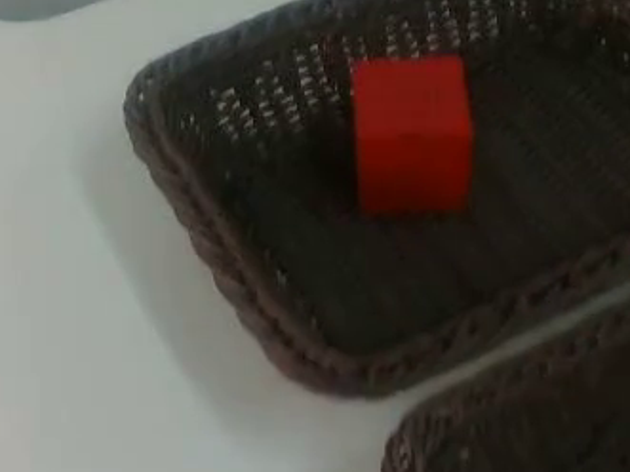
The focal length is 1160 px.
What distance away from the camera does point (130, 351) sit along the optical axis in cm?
51.3

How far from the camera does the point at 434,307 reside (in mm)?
503

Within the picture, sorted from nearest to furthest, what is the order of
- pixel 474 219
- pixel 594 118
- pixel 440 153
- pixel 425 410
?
1. pixel 425 410
2. pixel 440 153
3. pixel 474 219
4. pixel 594 118

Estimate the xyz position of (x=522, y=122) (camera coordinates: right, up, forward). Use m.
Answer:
(0.100, 0.055, 0.564)

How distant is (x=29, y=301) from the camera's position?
52.7 centimetres

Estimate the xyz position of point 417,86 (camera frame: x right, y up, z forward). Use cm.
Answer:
(4.5, 6.5, 50.7)

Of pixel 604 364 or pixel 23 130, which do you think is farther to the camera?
pixel 23 130

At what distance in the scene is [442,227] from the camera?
52.7 cm

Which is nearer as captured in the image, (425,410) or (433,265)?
(425,410)

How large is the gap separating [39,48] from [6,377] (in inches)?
7.69

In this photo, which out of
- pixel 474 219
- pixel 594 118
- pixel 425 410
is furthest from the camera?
pixel 594 118

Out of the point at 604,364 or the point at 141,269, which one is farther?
the point at 141,269

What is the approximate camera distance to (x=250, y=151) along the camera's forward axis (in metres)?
0.549

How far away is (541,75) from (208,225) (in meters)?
0.210

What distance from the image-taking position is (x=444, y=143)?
19.37 inches

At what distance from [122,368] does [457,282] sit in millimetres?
151

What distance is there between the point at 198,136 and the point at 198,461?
14.6 cm

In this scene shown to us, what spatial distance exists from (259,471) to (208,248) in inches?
3.80

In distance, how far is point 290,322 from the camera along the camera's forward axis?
434 millimetres

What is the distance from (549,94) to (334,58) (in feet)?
0.364

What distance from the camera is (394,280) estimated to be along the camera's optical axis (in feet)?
1.675

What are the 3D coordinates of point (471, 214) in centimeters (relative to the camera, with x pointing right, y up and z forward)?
(7.1, 1.0, 53.2)

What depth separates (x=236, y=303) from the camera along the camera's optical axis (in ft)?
1.457
